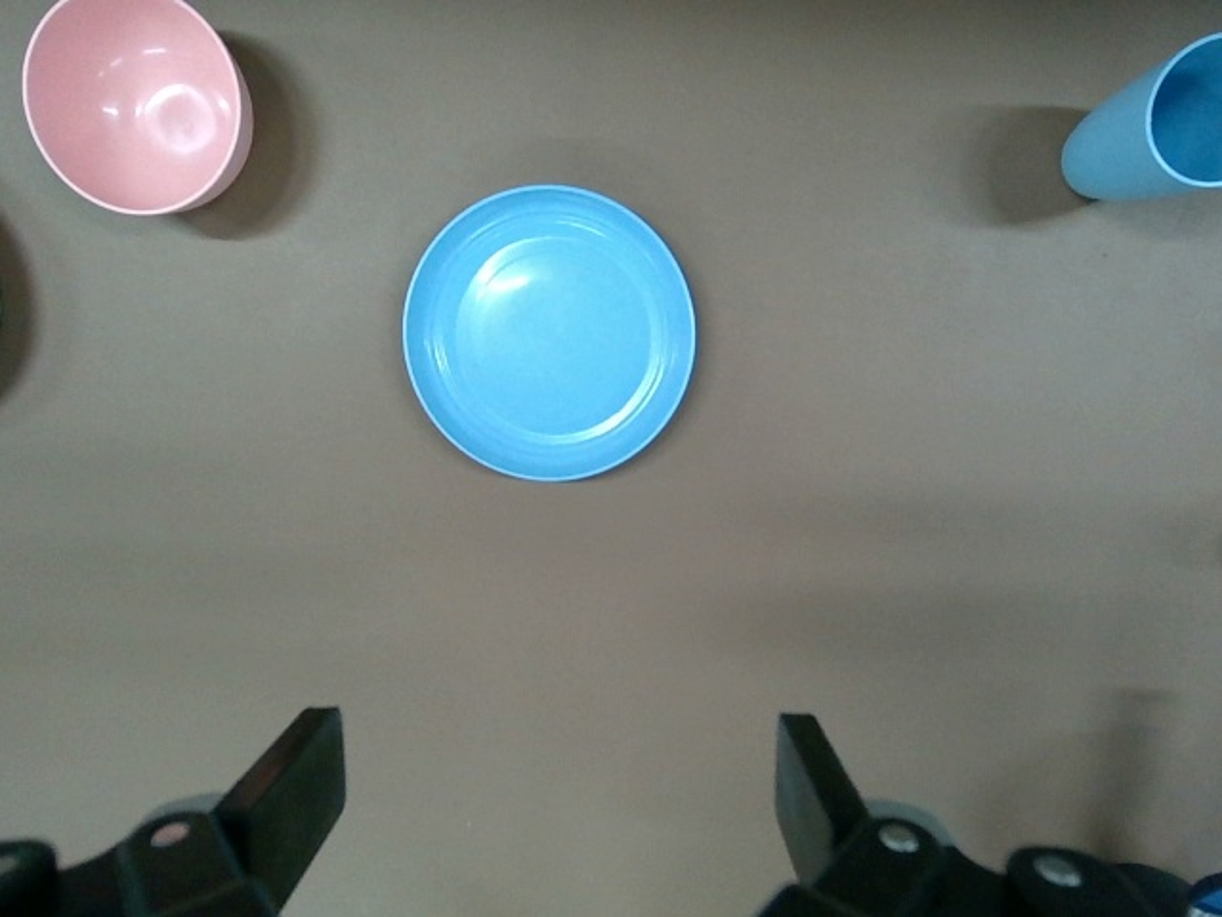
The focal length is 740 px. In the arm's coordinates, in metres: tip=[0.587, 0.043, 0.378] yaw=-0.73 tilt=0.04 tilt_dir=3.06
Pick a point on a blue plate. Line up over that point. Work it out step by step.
Blue plate: at (550, 331)
Where the gripper would land: (613, 470)
Gap right in the picture ≈ -0.042 m
Gap up in the picture ≈ 0.099 m
Picture right, in the arm's axes = (cos(yaw), sin(yaw)) = (cos(-0.73), sin(-0.73)) = (0.745, -0.667)
Picture up, in the arm's axes = (-sin(yaw), cos(yaw)) = (0.667, 0.745)
Move = gap right · picture right + gap up · picture up = -0.042 · (0.745, -0.667) + 0.099 · (0.667, 0.745) = (0.035, 0.102) m
Goal = tip + move = (0.587, 0.043) + (0.035, 0.102) = (0.622, 0.145) m
Distance to move = √(0.035² + 0.102²) = 0.108 m
Lined up before the move (within 0.02 m)? 0.108 ≥ 0.02, so no
